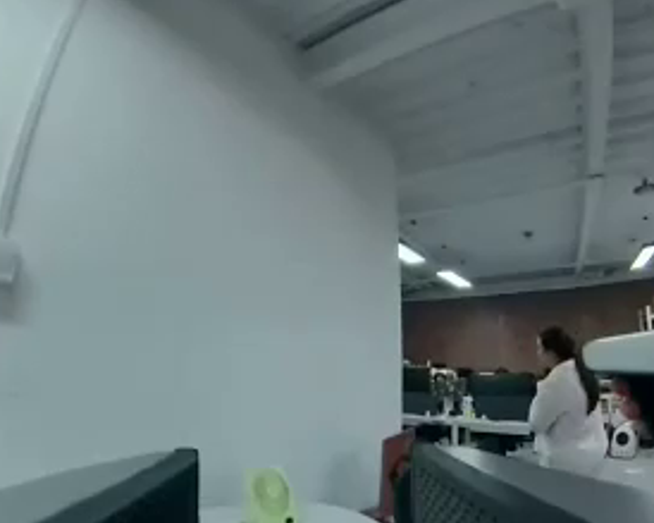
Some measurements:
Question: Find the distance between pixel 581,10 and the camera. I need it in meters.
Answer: 1.173

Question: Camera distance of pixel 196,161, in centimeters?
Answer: 108.9

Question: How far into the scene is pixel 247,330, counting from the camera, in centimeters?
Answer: 117.6

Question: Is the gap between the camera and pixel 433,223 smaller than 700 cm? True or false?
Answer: true

